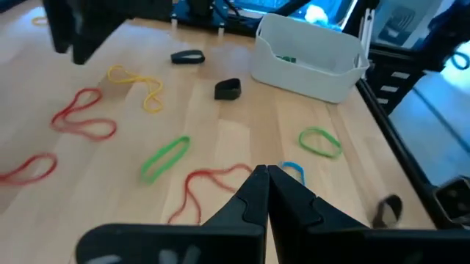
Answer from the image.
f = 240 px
### which is smaller irl, the white bin @ (322, 76) or the small black block @ (229, 86)
Options: the small black block | the white bin
the small black block

### relative to the small black block @ (229, 86), is the white bin @ (322, 76) left or right in the picture?
Options: right | left
right

